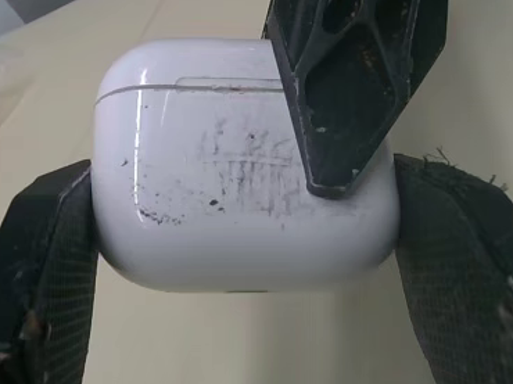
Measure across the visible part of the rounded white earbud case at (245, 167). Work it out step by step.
Physical size ~ 4.2 cm
Endpoints: (245, 40), (245, 290)
Size in pixels = 290 - 40 = 250 px
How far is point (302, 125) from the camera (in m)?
0.08
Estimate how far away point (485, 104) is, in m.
0.22
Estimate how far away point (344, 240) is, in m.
0.08
